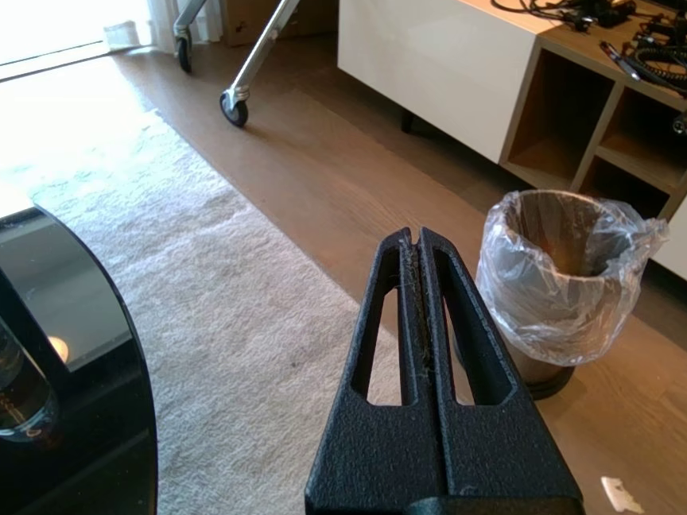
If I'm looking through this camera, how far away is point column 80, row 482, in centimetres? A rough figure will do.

approximately 35 centimetres

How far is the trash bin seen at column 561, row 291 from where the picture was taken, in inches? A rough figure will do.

approximately 28 inches

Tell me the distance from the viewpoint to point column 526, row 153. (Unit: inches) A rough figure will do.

approximately 47 inches

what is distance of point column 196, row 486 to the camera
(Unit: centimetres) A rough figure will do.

approximately 79 centimetres

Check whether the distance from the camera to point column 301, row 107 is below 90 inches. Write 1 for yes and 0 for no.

1

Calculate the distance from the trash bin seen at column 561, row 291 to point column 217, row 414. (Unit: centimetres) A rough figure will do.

approximately 58 centimetres

